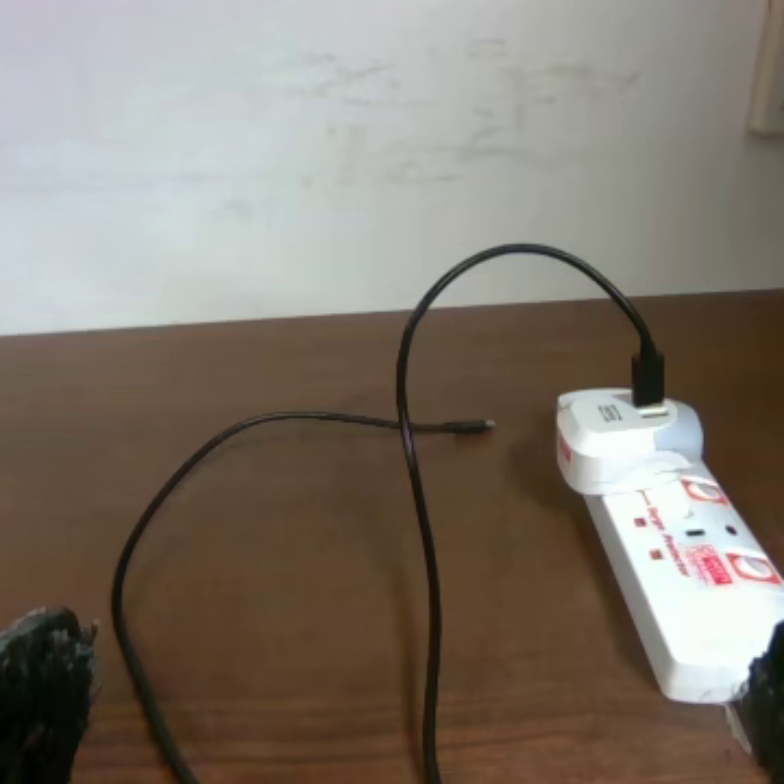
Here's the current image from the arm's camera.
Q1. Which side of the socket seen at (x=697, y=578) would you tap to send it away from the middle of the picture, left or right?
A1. left

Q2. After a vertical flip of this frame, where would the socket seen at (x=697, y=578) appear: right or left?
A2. right

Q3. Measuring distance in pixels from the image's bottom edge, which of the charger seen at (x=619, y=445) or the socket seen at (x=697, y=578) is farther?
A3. the charger

